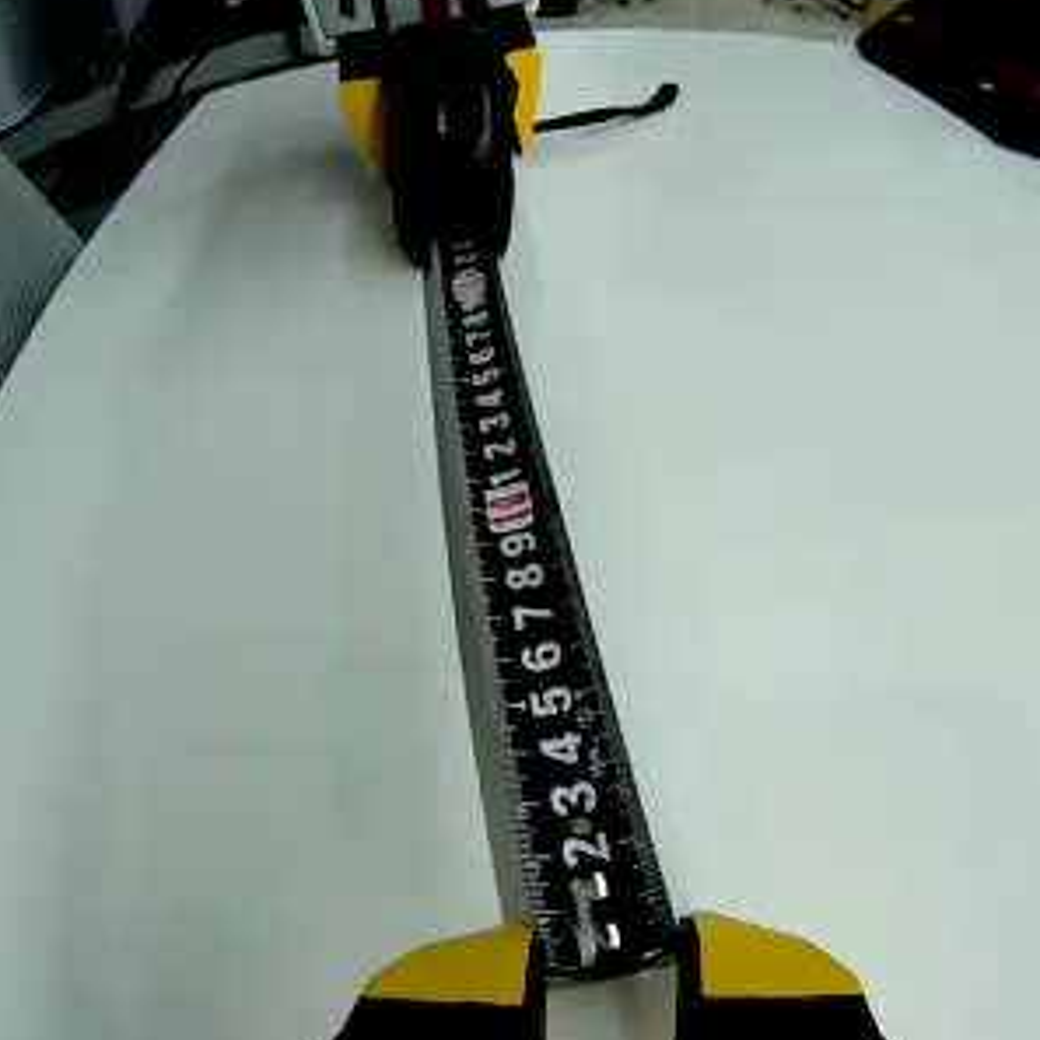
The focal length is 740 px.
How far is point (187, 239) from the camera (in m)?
0.282
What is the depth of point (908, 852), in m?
0.140
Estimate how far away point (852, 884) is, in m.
0.136
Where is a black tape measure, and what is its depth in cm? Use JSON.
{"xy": [548, 733], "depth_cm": 13.9}
